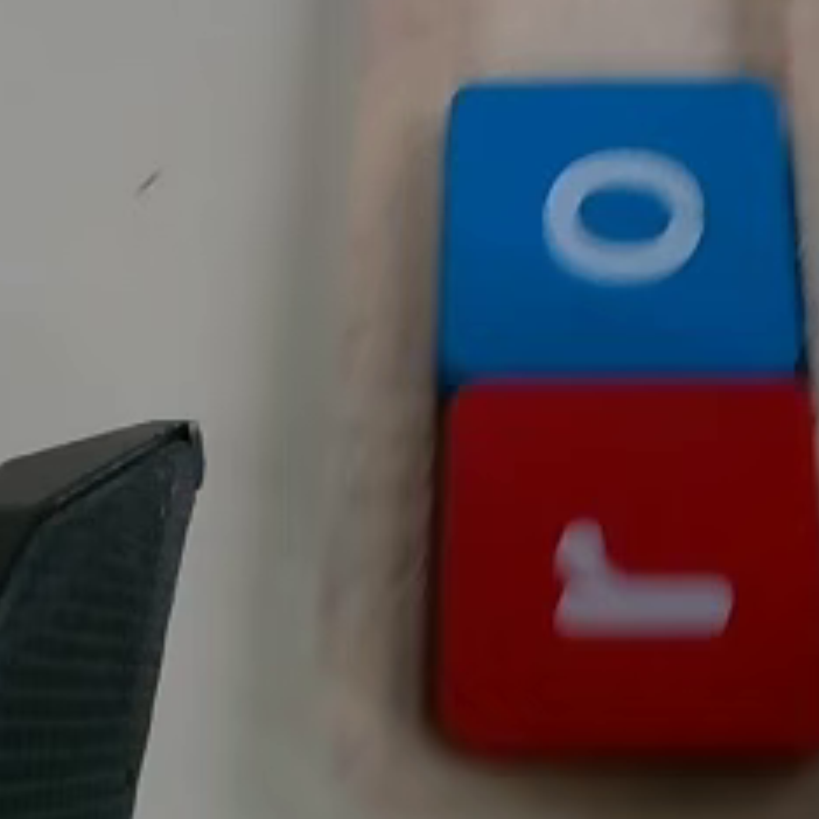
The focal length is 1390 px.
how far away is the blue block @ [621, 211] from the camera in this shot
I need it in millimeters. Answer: I'd say 135 millimeters.
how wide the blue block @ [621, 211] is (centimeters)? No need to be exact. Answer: Close to 3 centimeters.
